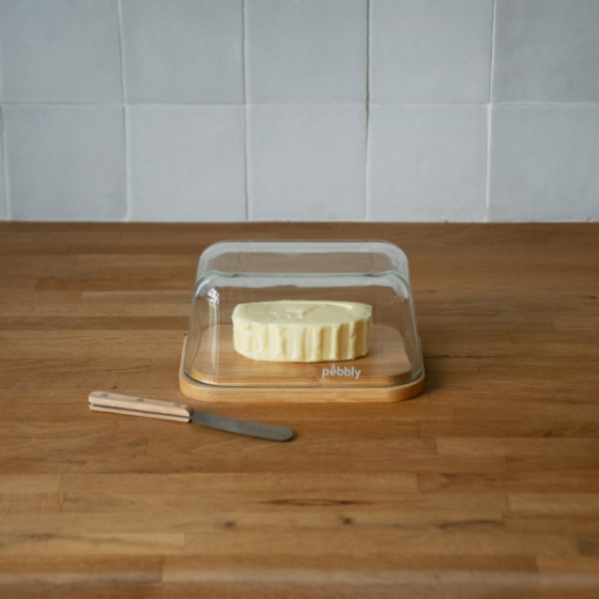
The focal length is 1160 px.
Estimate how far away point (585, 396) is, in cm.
87.0
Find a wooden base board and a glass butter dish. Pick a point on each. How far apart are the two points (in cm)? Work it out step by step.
Wooden base board: at (294, 392), depth ≈ 85.3 cm
Glass butter dish: at (302, 324), depth ≈ 85.6 cm
Offset across the image ≈ 5.0 cm
Depth offset = 85.6 - 85.3 = 0.3 cm
Distance = √(offset across the image² + depth offset²) = √(5.0² + 0.3²) = 5.0 cm
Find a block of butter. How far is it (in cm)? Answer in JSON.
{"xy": [302, 331], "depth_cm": 85.6}
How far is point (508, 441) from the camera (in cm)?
80.8
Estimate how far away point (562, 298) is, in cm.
107.0
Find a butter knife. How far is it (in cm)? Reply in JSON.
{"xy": [181, 415], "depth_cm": 83.0}
